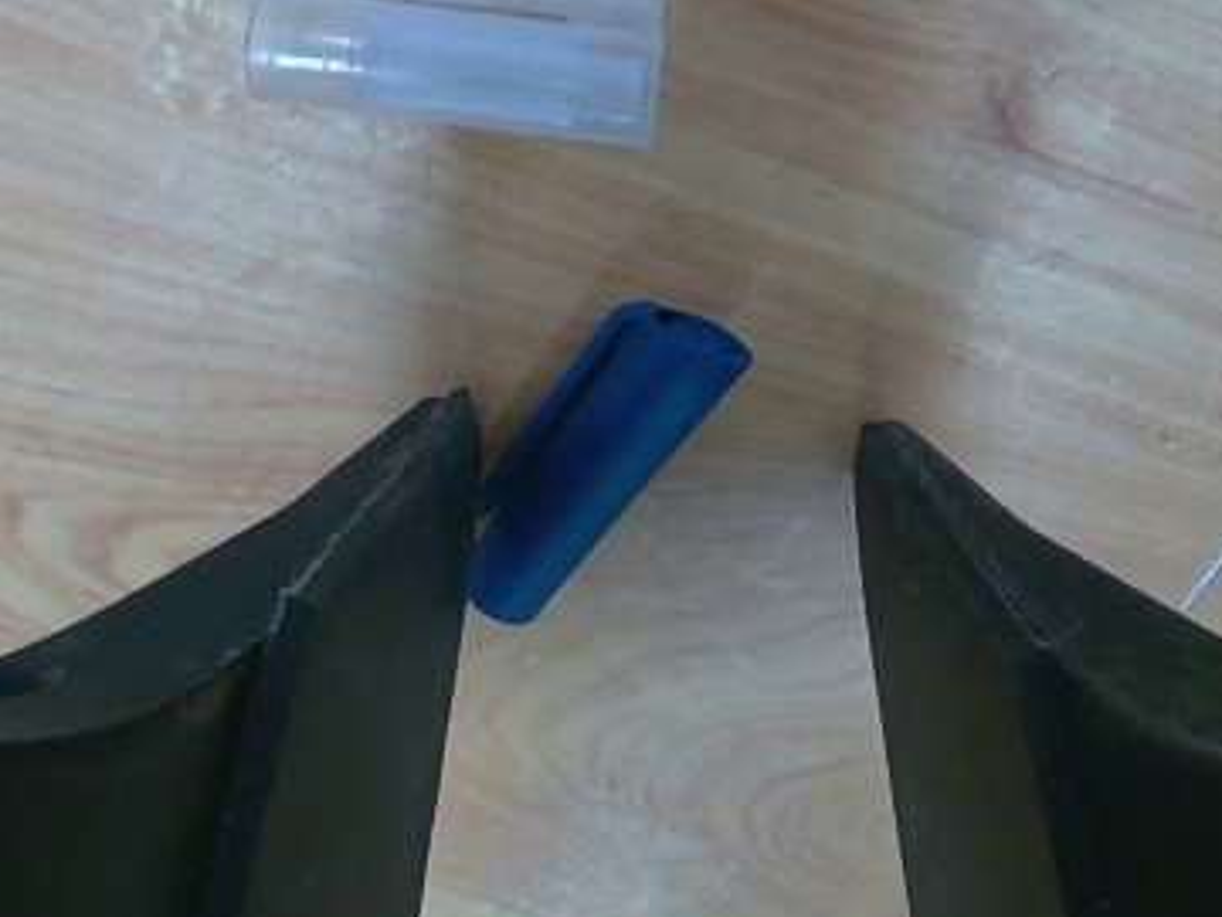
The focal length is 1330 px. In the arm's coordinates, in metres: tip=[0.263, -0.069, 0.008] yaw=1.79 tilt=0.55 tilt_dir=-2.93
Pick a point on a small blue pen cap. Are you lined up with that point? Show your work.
Small blue pen cap: pixel (643, 382)
Where the gripper would land: (662, 438)
Gap right in the picture ≈ -0.002 m
Gap up in the picture ≈ 0.009 m
Picture right, in the arm's axes = (cos(yaw), sin(yaw)) = (cos(1.79), sin(1.79)) = (-0.217, 0.976)
Picture up, in the arm's axes = (-sin(yaw), cos(yaw)) = (-0.976, -0.217)
Move = gap right · picture right + gap up · picture up = -0.002 · (-0.217, 0.976) + 0.009 · (-0.976, -0.217) = (-0.008, -0.004) m
Target = tip + move = (0.263, -0.069) + (-0.008, -0.004) = (0.255, -0.073) m
Distance to move = √((-0.008)² + (-0.004)²) = 0.009 m
Lined up (within 0.02 m)? 0.009 < 0.02, so yes
